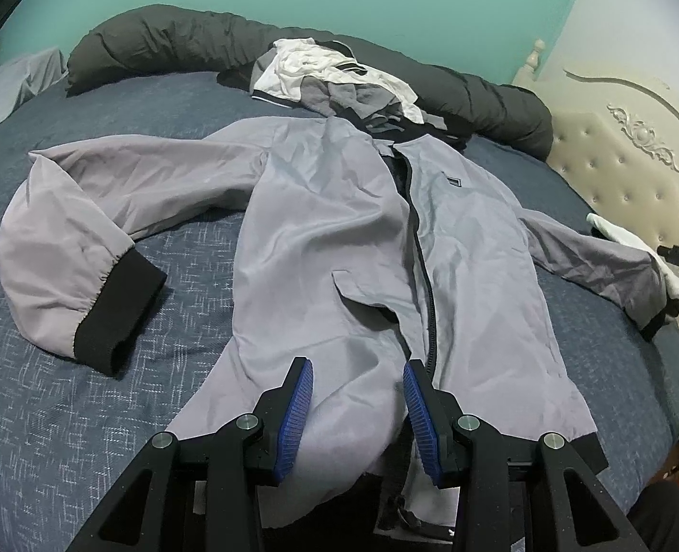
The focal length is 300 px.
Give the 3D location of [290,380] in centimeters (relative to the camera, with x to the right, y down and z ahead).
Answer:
(-1.8, 3.7, 10.0)

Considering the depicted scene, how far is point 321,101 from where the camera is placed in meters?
0.571

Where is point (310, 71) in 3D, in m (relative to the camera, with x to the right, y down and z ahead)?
(-0.073, -0.466, 0.554)

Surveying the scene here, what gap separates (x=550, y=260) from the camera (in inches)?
15.51

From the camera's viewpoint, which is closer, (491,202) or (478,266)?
(478,266)

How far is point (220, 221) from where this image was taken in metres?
0.269

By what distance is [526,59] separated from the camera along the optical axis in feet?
3.031

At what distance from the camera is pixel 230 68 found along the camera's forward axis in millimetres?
613

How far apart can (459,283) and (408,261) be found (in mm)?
73

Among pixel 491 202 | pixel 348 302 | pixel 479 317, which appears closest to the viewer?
pixel 479 317

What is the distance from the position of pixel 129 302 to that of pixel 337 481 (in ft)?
0.582

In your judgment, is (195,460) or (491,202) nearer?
(195,460)

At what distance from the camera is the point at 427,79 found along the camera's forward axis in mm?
781

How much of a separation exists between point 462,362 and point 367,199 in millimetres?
170

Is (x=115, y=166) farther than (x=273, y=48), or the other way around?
(x=273, y=48)

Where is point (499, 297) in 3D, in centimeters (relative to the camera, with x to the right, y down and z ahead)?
(13.7, 1.8, 22.7)

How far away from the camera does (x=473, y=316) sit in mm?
196

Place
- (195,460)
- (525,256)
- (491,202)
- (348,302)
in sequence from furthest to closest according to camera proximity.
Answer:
(491,202) > (525,256) > (348,302) > (195,460)

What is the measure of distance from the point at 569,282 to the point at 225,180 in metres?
0.537

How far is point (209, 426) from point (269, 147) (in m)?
0.311

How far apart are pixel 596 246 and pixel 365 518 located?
53.2 centimetres

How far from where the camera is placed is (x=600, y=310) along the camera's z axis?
1.209 feet

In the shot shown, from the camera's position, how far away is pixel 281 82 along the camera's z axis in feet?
1.763
